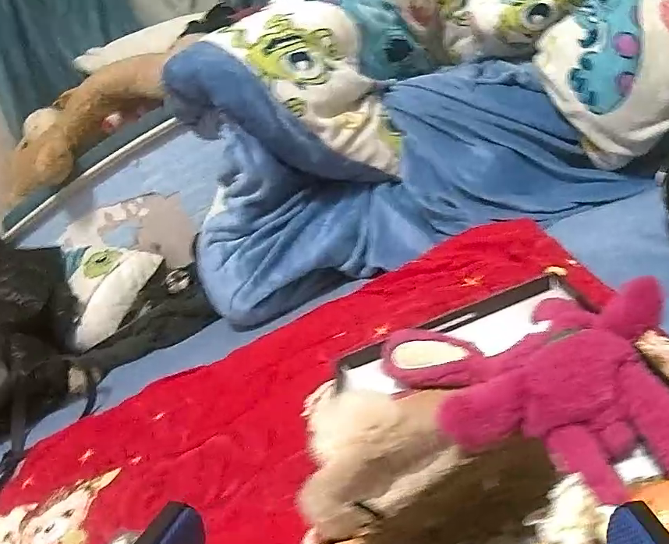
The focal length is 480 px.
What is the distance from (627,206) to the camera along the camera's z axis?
0.60m

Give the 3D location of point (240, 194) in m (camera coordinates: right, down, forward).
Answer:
(-0.164, -0.137, 0.823)

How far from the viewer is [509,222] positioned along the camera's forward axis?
0.65m

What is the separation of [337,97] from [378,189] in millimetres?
172

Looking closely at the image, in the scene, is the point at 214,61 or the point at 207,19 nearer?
the point at 214,61

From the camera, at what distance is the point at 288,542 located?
0.939 feet

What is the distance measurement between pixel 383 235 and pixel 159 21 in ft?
5.20

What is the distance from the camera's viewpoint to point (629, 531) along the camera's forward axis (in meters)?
0.08

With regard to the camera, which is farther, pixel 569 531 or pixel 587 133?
pixel 587 133

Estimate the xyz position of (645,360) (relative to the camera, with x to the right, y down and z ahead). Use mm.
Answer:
(175, 44, 227)

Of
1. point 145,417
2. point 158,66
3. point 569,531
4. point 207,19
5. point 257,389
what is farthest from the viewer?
point 207,19

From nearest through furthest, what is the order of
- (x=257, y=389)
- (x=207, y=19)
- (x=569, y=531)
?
1. (x=569, y=531)
2. (x=257, y=389)
3. (x=207, y=19)

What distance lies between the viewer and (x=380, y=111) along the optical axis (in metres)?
0.83

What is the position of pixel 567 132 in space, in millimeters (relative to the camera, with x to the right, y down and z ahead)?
(367, -245, 701)

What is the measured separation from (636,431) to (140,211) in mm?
1340

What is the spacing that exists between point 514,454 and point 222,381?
20.05 inches

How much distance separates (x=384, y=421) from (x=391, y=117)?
0.68 metres

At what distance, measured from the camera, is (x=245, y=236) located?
832mm

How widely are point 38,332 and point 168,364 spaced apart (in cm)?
46.7

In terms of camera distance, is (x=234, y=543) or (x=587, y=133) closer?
(x=234, y=543)

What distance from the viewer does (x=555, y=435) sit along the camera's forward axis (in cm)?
21.7

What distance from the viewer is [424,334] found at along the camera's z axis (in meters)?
0.39

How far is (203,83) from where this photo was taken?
75.8cm
